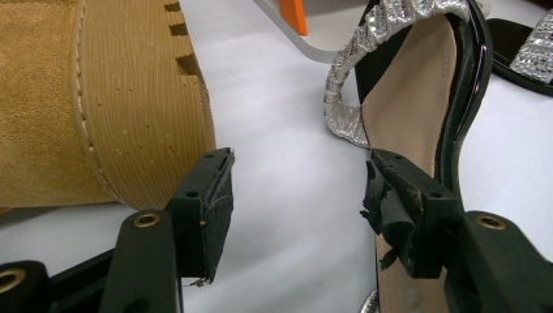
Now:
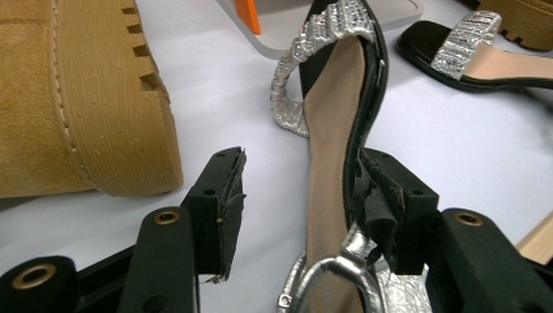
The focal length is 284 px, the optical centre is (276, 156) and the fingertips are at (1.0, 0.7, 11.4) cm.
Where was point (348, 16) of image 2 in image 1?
out of view
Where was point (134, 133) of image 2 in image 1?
[166, 128]
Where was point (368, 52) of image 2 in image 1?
[462, 34]
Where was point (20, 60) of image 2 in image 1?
[38, 41]
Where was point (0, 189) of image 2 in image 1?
[7, 197]
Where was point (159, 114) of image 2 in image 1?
[198, 104]
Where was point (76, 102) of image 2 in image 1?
[97, 87]
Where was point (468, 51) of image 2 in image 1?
out of view
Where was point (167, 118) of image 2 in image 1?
[207, 112]
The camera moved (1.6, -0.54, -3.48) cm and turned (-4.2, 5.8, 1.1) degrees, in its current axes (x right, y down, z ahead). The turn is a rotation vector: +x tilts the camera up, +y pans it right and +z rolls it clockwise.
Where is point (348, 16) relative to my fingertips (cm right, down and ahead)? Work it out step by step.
Same point in image 1: out of view, so can't triangulate
Estimated depth ~ 16.3 cm
Right of the camera = (x - centre x) * depth / focal length = (348 - 276) * 16.3 / 284 = 4.1 cm
Down from the camera = (y - centre y) * depth / focal length = (16 - 156) * 16.3 / 284 = -8.0 cm
Offset = (right, down, depth) - fingertips = (4.1, -8.0, 16.3) - (1.0, 0.7, 11.4) = (3.1, -8.7, 4.9) cm
Between the fingers? no
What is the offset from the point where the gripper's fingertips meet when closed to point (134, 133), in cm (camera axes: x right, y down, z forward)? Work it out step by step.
Same point in image 1: (166, 128)
Lens distortion: small
With the camera's turn undone = (166, 128) rotated by (4.2, -5.8, -1.1) degrees = (129, 107)
Shift in y = 107 - 133 = -26 px
Pixels from centre = 107 - 156 = -49 px
Depth = (focal length * move down - pixels from centre * move ahead) / shift = (284 * (-0.54) - (-49) * (-3.48)) / (-26) = (-153.36 - 170.52) / (-26) = -323.88 / (-26) = 12.5 cm
Right of the camera = (x - centre x) * depth / focal length = (134 - 276) * 12.5 / 284 = -6.2 cm
Down from the camera = (y - centre y) * depth / focal length = (133 - 156) * 12.5 / 284 = -1.0 cm
Offset = (right, down, depth) - fingertips = (-6.2, -1.0, 12.5) - (1.0, 0.7, 11.4) = (-7.2, -1.7, 1.1) cm
Between the fingers? no
